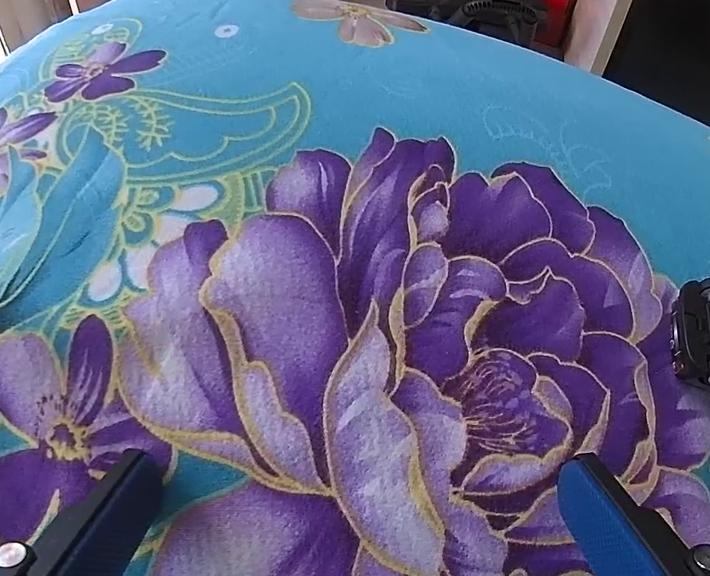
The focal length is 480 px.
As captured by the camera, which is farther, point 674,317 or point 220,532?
point 674,317

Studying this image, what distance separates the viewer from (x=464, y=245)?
15.5 cm

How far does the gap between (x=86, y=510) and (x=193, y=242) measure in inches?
3.60

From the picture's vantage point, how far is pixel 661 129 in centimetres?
20.1

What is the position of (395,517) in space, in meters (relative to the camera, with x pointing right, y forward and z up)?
(0.010, 0.107, -0.056)

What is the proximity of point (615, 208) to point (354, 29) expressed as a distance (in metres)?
0.162

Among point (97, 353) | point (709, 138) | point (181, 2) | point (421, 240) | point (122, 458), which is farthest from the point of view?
point (181, 2)

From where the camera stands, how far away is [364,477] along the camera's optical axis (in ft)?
0.368

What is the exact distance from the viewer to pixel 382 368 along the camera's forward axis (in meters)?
0.129

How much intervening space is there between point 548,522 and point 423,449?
0.040 meters

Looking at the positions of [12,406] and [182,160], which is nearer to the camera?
[12,406]

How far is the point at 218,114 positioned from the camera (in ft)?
0.612

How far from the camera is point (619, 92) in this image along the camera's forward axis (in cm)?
22.0

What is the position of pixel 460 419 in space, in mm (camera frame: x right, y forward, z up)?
(28, 123, -35)

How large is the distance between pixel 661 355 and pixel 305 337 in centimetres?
11.7

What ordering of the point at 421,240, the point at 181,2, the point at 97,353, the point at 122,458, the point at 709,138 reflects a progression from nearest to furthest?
the point at 122,458 < the point at 97,353 < the point at 421,240 < the point at 709,138 < the point at 181,2

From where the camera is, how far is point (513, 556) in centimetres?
10.3

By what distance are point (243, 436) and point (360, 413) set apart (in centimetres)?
3.1

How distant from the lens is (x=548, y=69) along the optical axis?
0.739 ft

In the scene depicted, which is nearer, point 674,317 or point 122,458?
point 122,458

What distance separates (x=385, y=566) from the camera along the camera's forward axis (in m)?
0.101

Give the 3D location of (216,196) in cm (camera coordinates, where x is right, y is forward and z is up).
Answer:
(-4.8, 16.0, 3.2)

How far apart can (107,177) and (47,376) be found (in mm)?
84
